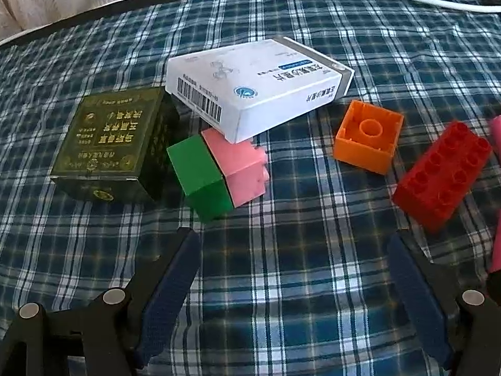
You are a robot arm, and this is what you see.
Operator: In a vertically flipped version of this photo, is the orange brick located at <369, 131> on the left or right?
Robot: Right
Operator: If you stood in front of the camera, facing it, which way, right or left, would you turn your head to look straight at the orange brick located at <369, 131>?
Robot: Left
